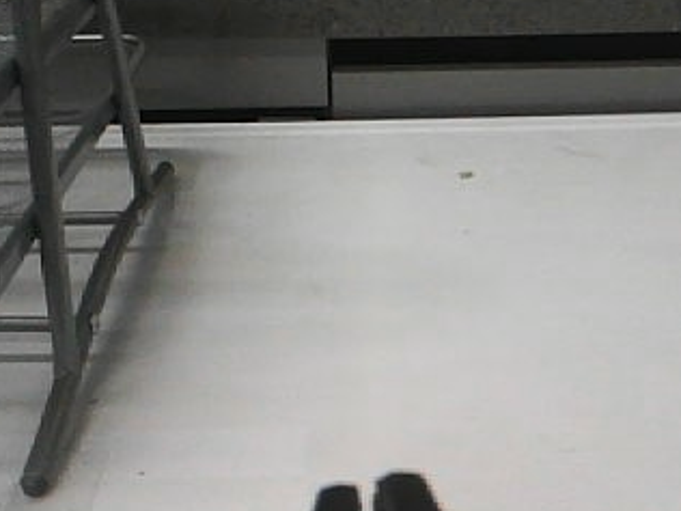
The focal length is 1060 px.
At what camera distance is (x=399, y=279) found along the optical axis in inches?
20.35

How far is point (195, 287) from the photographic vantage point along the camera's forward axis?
0.516m

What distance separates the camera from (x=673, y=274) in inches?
20.08

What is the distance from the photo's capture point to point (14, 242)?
397 mm

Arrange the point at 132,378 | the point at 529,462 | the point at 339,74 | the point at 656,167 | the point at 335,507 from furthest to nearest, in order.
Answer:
1. the point at 339,74
2. the point at 656,167
3. the point at 132,378
4. the point at 529,462
5. the point at 335,507

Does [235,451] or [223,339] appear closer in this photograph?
[235,451]

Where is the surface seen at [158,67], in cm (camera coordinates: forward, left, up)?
(68.2, 11.6, 12.0)

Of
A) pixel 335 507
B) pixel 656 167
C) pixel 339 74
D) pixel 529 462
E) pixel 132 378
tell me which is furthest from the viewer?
pixel 339 74

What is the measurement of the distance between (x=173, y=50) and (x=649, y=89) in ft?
1.003

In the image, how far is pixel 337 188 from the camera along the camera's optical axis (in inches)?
23.98

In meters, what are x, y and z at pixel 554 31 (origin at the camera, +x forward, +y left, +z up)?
(0.657, -0.133, 0.139)

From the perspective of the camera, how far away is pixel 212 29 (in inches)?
26.30

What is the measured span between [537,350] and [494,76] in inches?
10.85

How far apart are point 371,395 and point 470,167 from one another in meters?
0.232

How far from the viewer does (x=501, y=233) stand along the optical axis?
55.3 cm

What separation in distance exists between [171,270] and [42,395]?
0.363ft

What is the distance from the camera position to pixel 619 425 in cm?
40.9

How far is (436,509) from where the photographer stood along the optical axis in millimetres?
102

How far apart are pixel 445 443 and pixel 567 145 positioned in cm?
29.8

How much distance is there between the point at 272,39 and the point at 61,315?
304mm

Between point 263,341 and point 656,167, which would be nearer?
point 263,341

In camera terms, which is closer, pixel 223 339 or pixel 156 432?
pixel 156 432

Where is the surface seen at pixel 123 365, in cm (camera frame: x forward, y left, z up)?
(45.9, 9.3, -4.7)
